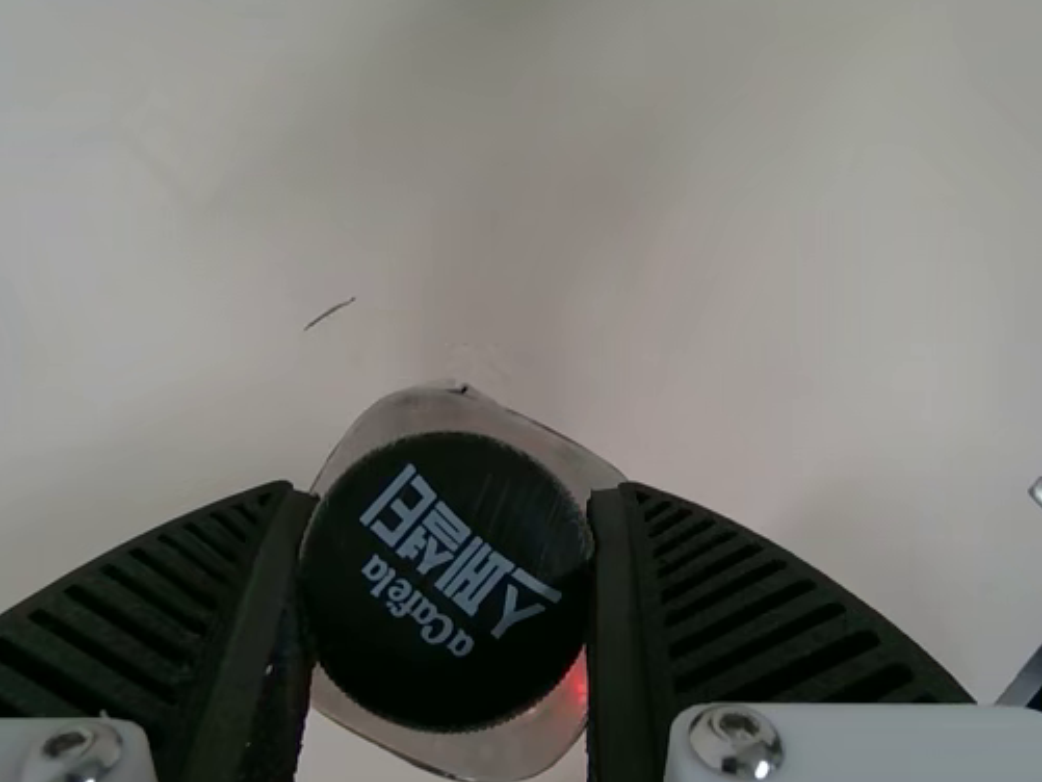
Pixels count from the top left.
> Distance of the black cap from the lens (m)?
0.105 m
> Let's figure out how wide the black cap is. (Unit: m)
0.038 m
